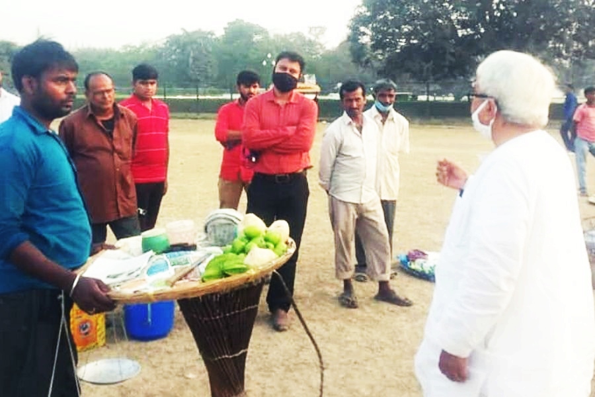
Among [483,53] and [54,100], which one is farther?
[483,53]

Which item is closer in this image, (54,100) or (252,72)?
(54,100)

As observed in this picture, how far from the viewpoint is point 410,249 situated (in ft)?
21.6

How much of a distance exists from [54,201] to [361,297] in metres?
3.31

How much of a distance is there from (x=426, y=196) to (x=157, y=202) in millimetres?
5093

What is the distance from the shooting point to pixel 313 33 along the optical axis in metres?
62.4

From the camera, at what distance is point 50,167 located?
7.64 feet

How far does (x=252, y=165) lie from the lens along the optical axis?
4562 mm

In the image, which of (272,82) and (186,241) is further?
(272,82)

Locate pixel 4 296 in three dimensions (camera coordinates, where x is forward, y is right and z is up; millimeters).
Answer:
(2334, -1101, -366)

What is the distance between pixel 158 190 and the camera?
209 inches

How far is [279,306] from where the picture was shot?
4594mm

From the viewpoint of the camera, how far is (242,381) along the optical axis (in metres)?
3.28

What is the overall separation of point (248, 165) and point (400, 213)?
4.01 meters

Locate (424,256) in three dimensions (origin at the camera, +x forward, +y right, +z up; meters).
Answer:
(5.91, 1.21, -0.55)

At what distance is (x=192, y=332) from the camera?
304cm

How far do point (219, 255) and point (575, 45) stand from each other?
98.3 feet

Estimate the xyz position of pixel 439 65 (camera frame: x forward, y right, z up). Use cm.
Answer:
(2897, 661, 621)

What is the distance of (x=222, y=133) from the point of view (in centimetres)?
581

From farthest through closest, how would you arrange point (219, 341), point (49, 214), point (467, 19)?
point (467, 19), point (219, 341), point (49, 214)

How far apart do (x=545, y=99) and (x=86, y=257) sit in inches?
73.7

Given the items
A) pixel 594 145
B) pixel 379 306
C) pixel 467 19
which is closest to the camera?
pixel 379 306

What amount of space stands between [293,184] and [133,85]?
182 centimetres
